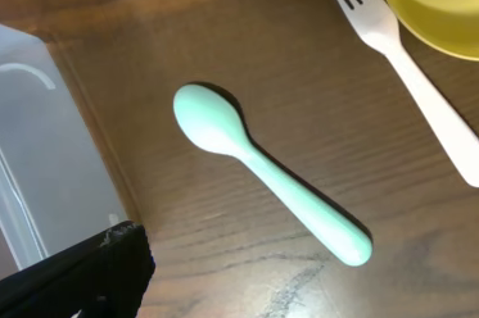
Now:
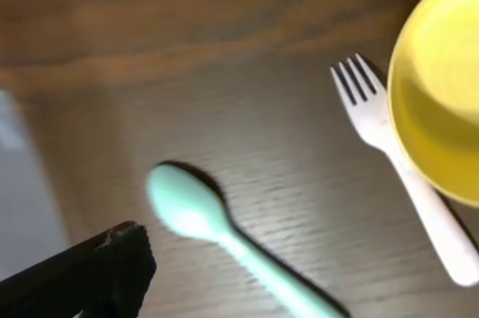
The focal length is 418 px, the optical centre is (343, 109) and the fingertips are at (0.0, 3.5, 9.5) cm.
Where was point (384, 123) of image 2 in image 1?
[381, 28]
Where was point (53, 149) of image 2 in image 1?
[95, 79]
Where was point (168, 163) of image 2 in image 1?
[193, 83]
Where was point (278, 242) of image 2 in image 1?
[296, 157]
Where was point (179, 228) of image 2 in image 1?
[203, 144]
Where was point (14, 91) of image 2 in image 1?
[64, 30]
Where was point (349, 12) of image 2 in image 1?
out of view
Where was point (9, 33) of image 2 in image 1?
out of view
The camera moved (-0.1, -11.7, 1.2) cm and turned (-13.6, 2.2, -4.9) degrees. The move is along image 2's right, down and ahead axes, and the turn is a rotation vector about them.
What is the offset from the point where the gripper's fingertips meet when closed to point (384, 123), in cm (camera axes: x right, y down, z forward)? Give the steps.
In image 1: (381, 28)
Lens distortion: small
Corrected for the turn = (381, 28) rotated by (13.6, -2.2, 4.9) degrees = (379, -78)
Shift in y = -78 - 123 = -201 px
Pixels from centre = -78 - 109 = -187 px
Depth = (focal length × move down - pixels from centre × move ahead) / shift = (418 × (-11.7) - (-187) × 1.2) / (-201) = (-4890.6 - (-224.4)) / (-201) = -4666.2 / (-201) = 23.2 cm
Right of the camera = (x - centre x) × depth / focal length = (384 - 343) × 23.2 / 418 = 2.3 cm
Down from the camera = (y - centre y) × depth / focal length = (123 - 109) × 23.2 / 418 = 0.8 cm
Offset = (right, down, depth) - fingertips = (2.3, 0.8, 23.2) - (0.0, 3.5, 9.5) = (2.3, -2.7, 13.7) cm
Between the fingers? no
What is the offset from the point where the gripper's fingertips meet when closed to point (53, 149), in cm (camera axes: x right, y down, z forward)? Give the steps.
In image 1: (95, 79)
Lens distortion: small
Corrected for the turn = (95, 79) rotated by (13.6, -2.2, 4.9) degrees = (67, -51)
Shift in y = -51 - 149 = -200 px
Pixels from centre = -51 - 109 = -160 px
Depth = (focal length × move down - pixels from centre × move ahead) / shift = (418 × (-11.7) - (-160) × 1.2) / (-200) = (-4890.6 - (-192)) / (-200) = -4698.6 / (-200) = 23.5 cm
Right of the camera ≈ -16.5 cm
Down from the camera ≈ 2.3 cm
Offset = (right, down, depth) - fingertips = (-16.5, 2.3, 23.5) - (0.0, 3.5, 9.5) = (-16.5, -1.2, 14.0) cm
Between the fingers? no
